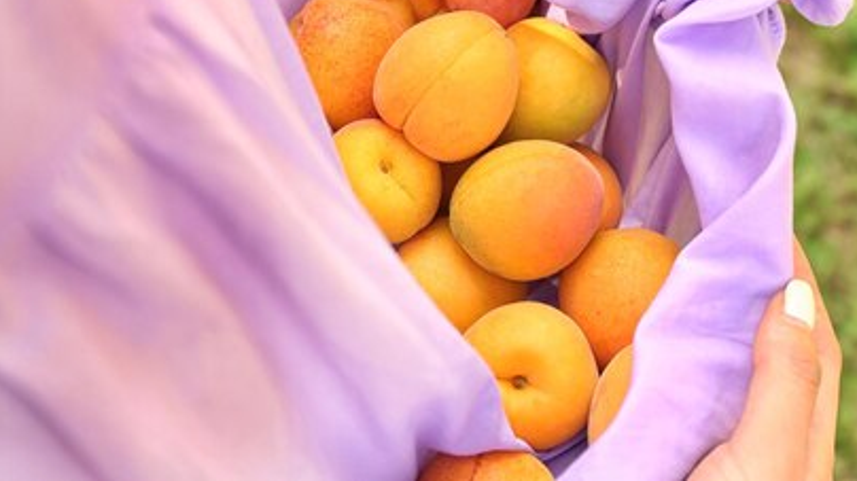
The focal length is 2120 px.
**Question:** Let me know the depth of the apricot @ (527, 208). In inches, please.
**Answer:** approx. 25.9 in

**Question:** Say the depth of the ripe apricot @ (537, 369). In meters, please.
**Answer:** approx. 0.644 m

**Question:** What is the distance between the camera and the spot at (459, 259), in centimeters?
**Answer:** approx. 68.5 cm

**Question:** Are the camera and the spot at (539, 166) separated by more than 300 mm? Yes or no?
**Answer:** yes

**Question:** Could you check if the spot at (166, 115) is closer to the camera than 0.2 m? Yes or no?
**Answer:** no

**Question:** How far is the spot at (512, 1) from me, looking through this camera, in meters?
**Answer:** approx. 0.736 m

